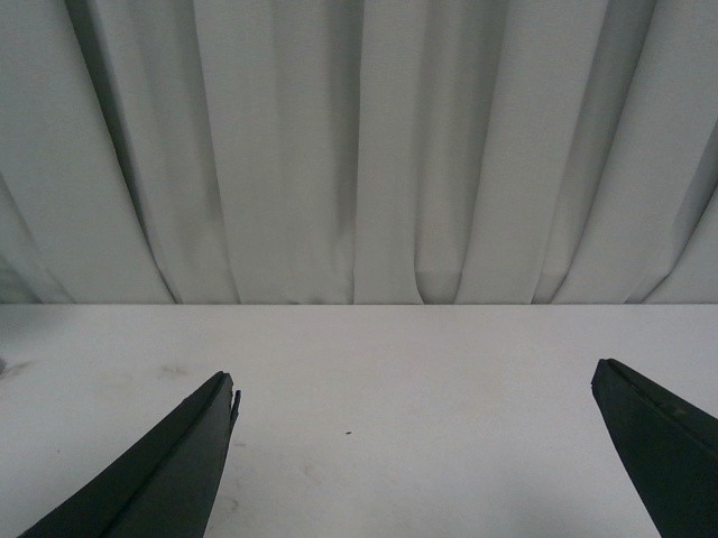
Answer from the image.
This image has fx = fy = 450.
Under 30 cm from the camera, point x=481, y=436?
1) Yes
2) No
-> 2) No
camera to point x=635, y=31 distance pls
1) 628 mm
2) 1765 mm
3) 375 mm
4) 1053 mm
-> 3) 375 mm
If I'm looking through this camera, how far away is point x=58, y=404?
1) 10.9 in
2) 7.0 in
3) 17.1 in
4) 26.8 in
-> 3) 17.1 in
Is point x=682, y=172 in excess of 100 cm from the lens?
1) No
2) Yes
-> 1) No
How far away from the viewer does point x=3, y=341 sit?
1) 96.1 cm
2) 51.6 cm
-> 2) 51.6 cm
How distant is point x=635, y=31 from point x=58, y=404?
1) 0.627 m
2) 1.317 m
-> 1) 0.627 m
